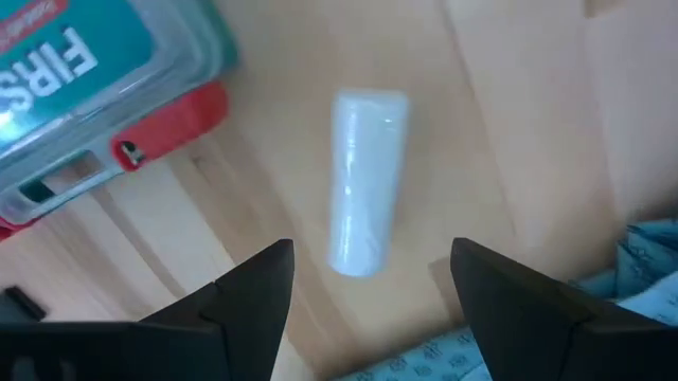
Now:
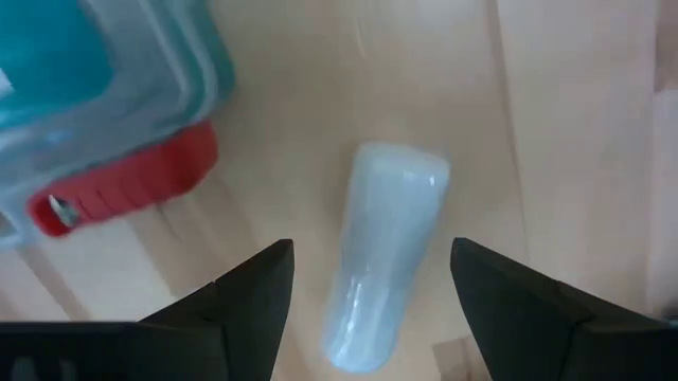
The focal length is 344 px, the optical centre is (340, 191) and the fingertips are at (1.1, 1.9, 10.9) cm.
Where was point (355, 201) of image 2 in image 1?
[338, 141]
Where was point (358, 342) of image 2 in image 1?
[356, 254]
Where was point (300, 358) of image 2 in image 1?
[316, 273]
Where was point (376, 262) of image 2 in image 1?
[361, 191]
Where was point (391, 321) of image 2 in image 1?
[381, 233]
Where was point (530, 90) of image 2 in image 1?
[475, 30]
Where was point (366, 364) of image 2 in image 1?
[366, 270]
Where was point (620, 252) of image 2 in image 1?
[582, 170]
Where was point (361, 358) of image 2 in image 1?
[362, 266]
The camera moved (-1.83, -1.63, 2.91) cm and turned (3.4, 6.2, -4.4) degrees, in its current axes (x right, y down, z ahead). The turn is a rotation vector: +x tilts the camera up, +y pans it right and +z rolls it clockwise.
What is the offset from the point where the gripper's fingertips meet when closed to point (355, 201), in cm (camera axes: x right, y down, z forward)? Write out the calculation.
Same point in image 1: (338, 141)
Lens distortion: small
Without the rotation = (338, 141) rotated by (-3.4, -6.2, 4.4) degrees = (304, 160)
Disparity in x = 304 - 355 = -51 px
Pixels from centre = 304 - 340 = -36 px
Depth = (focal length × move right - pixels from centre × move ahead) / disparity = (344 × (-1.83) - (-36) × 2.91) / (-51) = (-629.52 - (-104.76)) / (-51) = -524.76 / (-51) = 10.3 cm
Right of the camera = (x - centre x) × depth / focal length = (355 - 340) × 10.3 / 344 = 0.4 cm
Down from the camera = (y - centre y) × depth / focal length = (201 - 191) × 10.3 / 344 = 0.3 cm
Offset = (right, down, depth) - fingertips = (0.4, 0.3, 10.3) - (1.1, 1.9, 10.9) = (-0.7, -1.6, -0.6) cm
Between the fingers? maybe
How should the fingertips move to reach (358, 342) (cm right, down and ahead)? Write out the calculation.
Same point in image 1: (356, 254)
Lens distortion: small
Without the rotation = (356, 254) rotated by (-3.4, -6.2, 4.4) degrees = (313, 275)
Disparity in y = 275 - 342 = -67 px
Pixels from centre = 275 - 191 = 84 px
Depth = (focal length × move down - pixels from centre × move ahead) / disparity = (344 × (-1.63) - 84 × 2.91) / (-67) = (-560.72 - 244.44) / (-67) = -805.16 / (-67) = 12.0 cm
Right of the camera = (x - centre x) × depth / focal length = (358 - 340) × 12.0 / 344 = 0.6 cm
Down from the camera = (y - centre y) × depth / focal length = (342 - 191) × 12.0 / 344 = 5.3 cm
Offset = (right, down, depth) - fingertips = (0.6, 5.3, 12.0) - (1.1, 1.9, 10.9) = (-0.5, 3.4, 1.1) cm
Between the fingers? no
